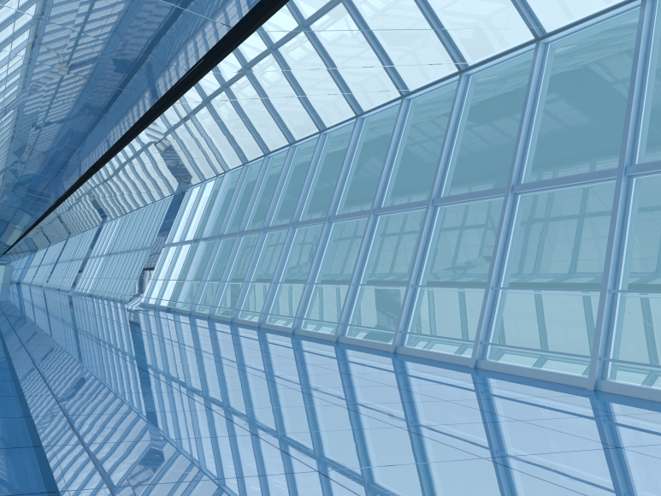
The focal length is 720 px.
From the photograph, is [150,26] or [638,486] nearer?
[638,486]

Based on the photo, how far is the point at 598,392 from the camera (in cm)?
755

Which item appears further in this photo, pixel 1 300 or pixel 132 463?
pixel 1 300

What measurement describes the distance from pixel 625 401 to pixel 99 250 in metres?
38.4

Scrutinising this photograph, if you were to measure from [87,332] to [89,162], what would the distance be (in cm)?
590

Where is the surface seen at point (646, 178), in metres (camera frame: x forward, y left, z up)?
(51.46, -22.36, 4.81)

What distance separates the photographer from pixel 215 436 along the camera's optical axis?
483 centimetres

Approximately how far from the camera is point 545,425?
5589 mm

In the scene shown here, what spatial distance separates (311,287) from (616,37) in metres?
45.5

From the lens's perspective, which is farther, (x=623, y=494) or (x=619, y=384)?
(x=619, y=384)

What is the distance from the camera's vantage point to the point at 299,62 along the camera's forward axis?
31.4 ft

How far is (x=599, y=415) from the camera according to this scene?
6.13m

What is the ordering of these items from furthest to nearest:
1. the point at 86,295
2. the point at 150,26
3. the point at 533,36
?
the point at 86,295 → the point at 533,36 → the point at 150,26

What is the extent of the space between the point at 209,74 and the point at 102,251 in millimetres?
34407

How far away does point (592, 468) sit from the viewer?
4308mm

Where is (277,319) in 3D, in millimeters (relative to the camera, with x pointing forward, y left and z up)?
(34072, 2332, -2973)

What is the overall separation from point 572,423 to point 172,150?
1320 centimetres

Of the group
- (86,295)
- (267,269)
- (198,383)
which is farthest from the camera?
(86,295)

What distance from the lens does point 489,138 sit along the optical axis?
149 feet

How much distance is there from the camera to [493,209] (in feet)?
146

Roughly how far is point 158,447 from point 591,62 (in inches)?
2067

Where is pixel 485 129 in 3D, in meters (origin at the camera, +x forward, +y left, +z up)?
(45.53, -9.83, 7.34)

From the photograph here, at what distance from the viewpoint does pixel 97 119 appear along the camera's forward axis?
13.3m
